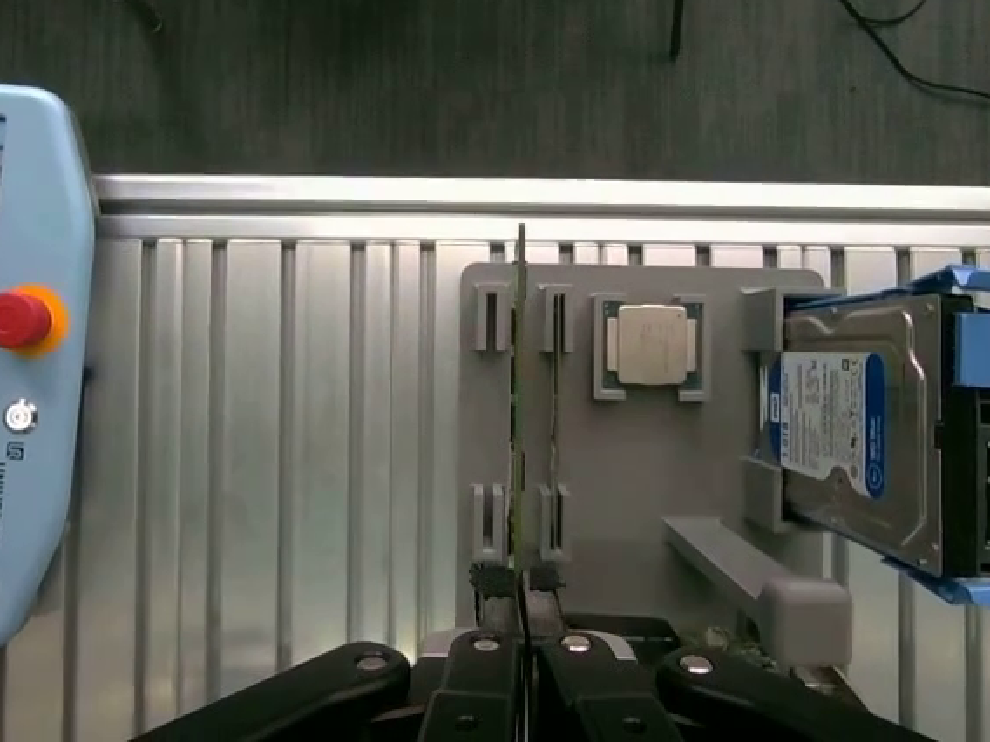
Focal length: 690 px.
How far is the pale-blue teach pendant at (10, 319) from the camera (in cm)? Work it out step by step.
Real span ≈ 28.9 cm
Opposite edges: (10, 86), (10, 638)
Span in pixels = 638 - 86 = 552 px
Distance = focal length × real span / span in pixels = 690 × 28.9 / 552 = 36.1 cm
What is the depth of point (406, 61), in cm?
123.9
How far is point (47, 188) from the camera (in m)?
0.357
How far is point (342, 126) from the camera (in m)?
1.228
